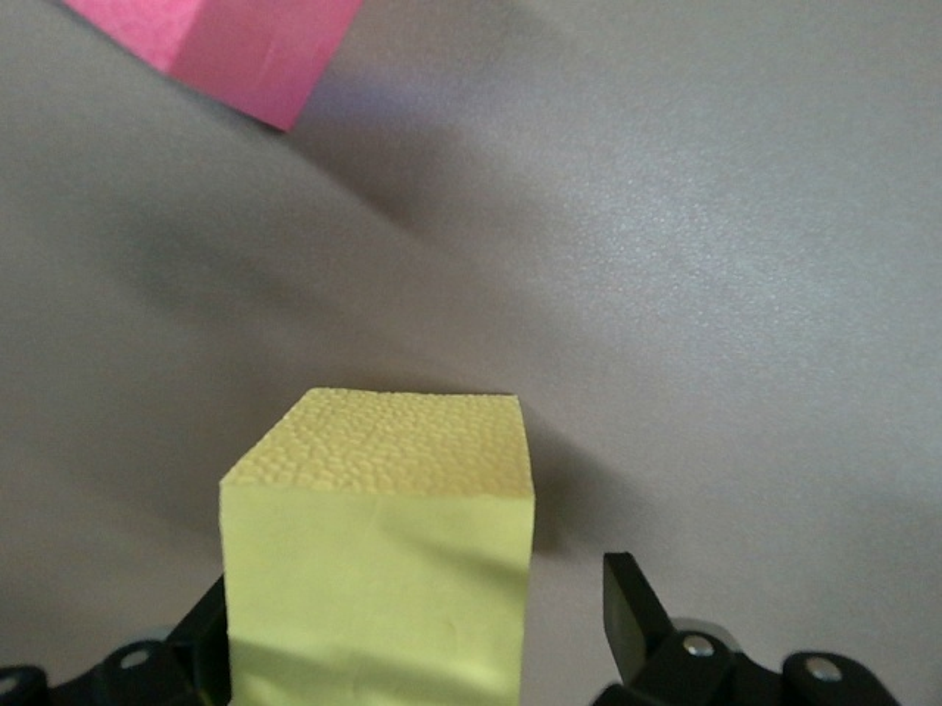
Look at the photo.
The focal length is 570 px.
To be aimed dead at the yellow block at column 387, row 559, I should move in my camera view up.
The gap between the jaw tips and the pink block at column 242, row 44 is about 0.135 m.
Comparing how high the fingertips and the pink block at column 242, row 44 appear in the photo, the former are lower.
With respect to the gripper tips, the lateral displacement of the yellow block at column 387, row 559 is 0.006 m to the left.
